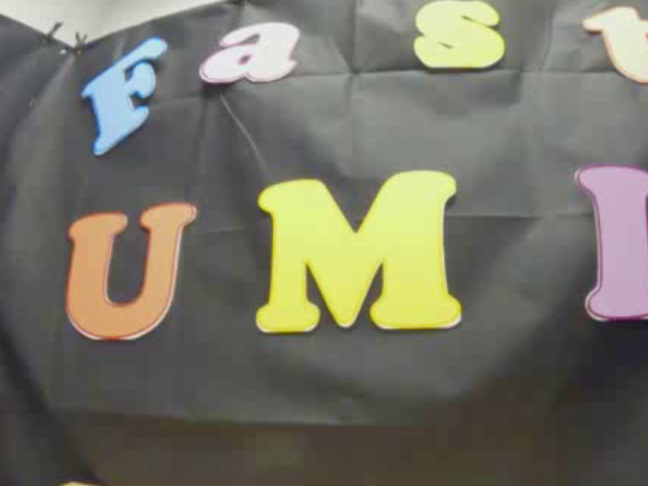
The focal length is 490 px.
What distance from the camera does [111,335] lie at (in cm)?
91.0

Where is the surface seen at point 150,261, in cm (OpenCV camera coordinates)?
(-34.4, 2.3, 95.6)

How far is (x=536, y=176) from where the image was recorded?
811 millimetres

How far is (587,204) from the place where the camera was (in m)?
0.77

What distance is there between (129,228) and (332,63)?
56.4 centimetres

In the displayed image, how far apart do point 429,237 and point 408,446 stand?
1.281ft

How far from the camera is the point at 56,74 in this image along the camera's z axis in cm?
115.6

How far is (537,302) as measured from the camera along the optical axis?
2.404 ft

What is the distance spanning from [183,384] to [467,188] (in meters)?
0.63

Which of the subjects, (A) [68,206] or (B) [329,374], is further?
(A) [68,206]

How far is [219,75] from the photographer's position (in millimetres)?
1094

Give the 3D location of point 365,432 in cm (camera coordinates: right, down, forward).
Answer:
(6.3, 33.8, 73.0)

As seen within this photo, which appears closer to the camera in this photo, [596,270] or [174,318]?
[596,270]

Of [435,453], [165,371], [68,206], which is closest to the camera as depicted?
[435,453]

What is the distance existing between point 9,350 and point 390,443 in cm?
80.2

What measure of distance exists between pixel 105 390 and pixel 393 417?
565 mm

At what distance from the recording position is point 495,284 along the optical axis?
2.502ft

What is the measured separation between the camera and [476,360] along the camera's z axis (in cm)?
72.5

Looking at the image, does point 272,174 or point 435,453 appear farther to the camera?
point 272,174

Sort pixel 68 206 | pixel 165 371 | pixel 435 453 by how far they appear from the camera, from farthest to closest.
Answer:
pixel 68 206 → pixel 165 371 → pixel 435 453

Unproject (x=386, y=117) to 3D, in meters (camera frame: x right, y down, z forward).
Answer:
(0.108, -0.279, 0.926)

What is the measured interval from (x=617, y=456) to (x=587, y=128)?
671 millimetres

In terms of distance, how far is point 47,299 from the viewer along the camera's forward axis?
0.93 metres
